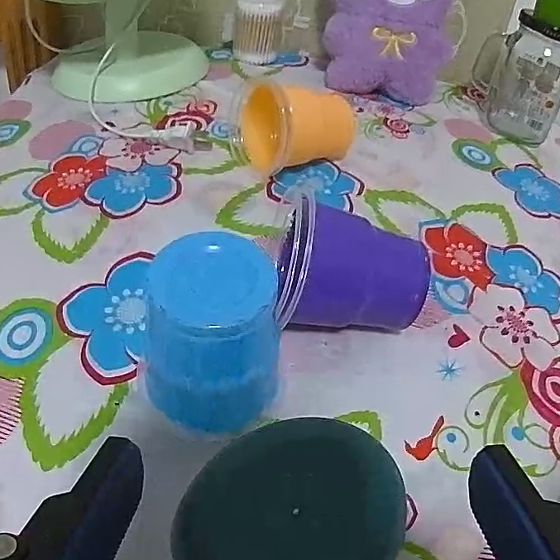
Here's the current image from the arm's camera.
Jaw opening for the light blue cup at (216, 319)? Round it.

6 centimetres, roughly.

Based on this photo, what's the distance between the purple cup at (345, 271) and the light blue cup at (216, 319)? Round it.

About 8 centimetres, straight-line.

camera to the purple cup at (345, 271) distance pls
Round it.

The depth is 25 centimetres.

